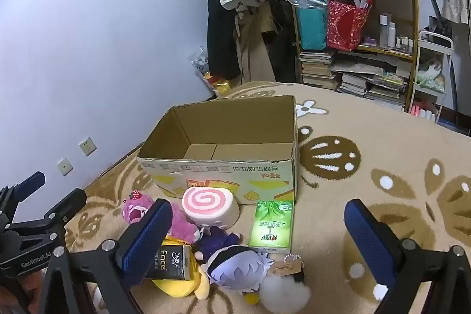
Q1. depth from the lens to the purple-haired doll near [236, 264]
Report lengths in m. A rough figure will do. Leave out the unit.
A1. 0.21

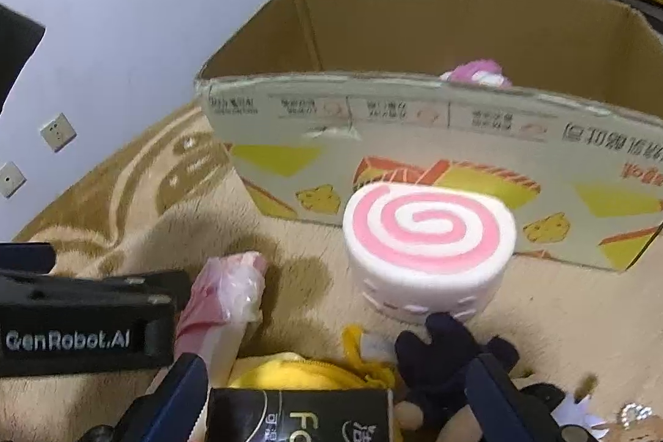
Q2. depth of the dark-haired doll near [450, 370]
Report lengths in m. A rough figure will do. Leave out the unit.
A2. 0.14

